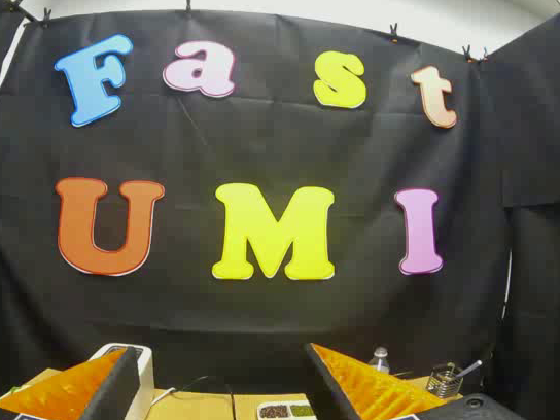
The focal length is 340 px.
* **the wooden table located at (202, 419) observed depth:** 57.4 cm
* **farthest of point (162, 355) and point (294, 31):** Point (294, 31)
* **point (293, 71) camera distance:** 98.3 cm
